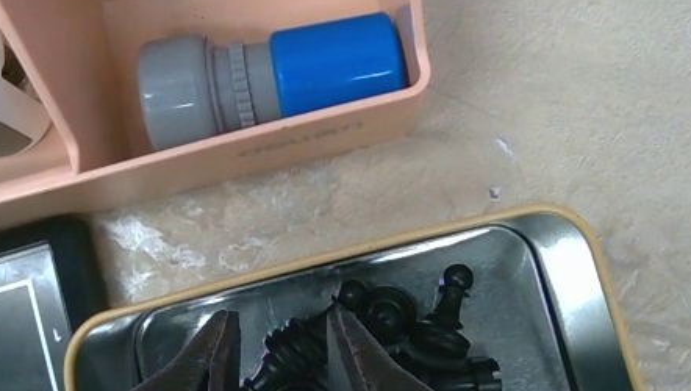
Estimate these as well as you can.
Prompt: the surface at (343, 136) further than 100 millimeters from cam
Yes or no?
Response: Yes

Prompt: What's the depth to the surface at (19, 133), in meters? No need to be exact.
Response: 0.16 meters

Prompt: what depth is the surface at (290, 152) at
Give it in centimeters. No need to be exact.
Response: 18 centimeters

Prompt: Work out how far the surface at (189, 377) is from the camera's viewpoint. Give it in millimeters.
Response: 98 millimeters

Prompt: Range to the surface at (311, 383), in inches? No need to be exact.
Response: 7 inches

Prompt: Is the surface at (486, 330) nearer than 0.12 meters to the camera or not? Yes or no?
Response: No

